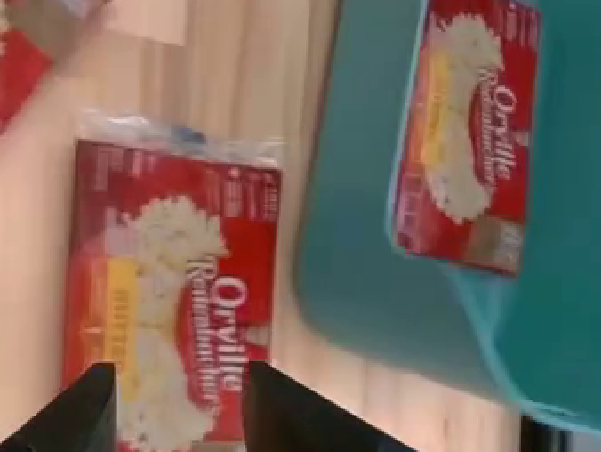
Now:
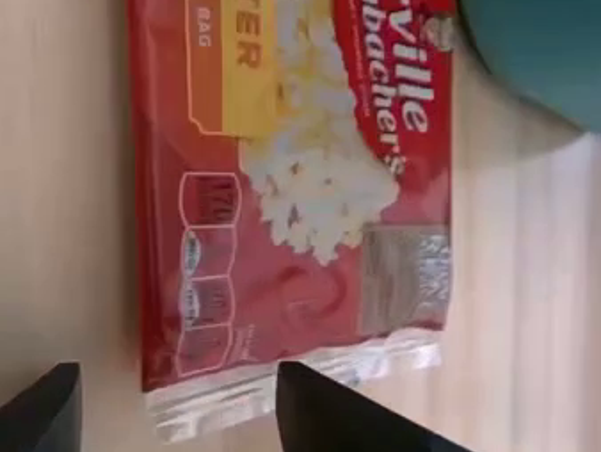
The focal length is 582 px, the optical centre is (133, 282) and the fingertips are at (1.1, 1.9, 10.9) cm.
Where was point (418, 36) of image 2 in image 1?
[239, 339]
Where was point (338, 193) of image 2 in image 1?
[172, 426]
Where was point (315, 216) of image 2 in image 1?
[156, 437]
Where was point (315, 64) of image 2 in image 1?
[159, 365]
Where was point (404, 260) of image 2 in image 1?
out of view
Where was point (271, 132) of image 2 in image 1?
[128, 400]
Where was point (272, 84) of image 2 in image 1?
[131, 378]
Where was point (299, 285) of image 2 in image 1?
out of view
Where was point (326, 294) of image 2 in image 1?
out of view
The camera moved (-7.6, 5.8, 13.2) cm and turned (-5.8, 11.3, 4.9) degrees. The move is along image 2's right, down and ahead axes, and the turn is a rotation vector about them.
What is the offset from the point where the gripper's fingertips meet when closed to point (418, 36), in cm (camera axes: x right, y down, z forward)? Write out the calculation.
Same point in image 1: (239, 339)
Lens distortion: small
Corrected for the turn = (239, 339) rotated by (5.8, -11.3, -4.9) degrees = (125, 275)
Parallax in x = 125 - 418 = -293 px
Pixels from centre = 125 - 133 = -8 px
Depth = (focal length * move right - pixels from centre * move ahead) / parallax = (582 * (-7.6) - (-8) * 13.2) / (-293) = (-4423.2 - (-105.6)) / (-293) = -4317.6 / (-293) = 14.7 cm
Right of the camera = (x - centre x) * depth / focal length = (418 - 133) * 14.7 / 582 = 7.2 cm
Down from the camera = (y - centre y) * depth / focal length = (36 - 282) * 14.7 / 582 = -6.2 cm
Offset = (right, down, depth) - fingertips = (7.2, -6.2, 14.7) - (1.1, 1.9, 10.9) = (6.1, -8.1, 3.8) cm
Is that point where the fingertips would close? no
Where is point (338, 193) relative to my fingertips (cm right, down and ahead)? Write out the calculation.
Same point in image 1: (172, 426)
Lens distortion: small
Corrected for the turn = (172, 426) rotated by (5.8, -11.3, -4.9) degrees = (67, 366)
Parallax in x = 67 - 338 = -271 px
Pixels from centre = 67 - 133 = -66 px
Depth = (focal length * move right - pixels from centre * move ahead) / parallax = (582 * (-7.6) - (-66) * 13.2) / (-271) = (-4423.2 - (-871.2)) / (-271) = -3552 / (-271) = 13.1 cm
Right of the camera = (x - centre x) * depth / focal length = (338 - 133) * 13.1 / 582 = 4.6 cm
Down from the camera = (y - centre y) * depth / focal length = (193 - 282) * 13.1 / 582 = -2.0 cm
Offset = (right, down, depth) - fingertips = (4.6, -2.0, 13.1) - (1.1, 1.9, 10.9) = (3.5, -3.9, 2.2) cm
Is that point where the fingertips would close? no
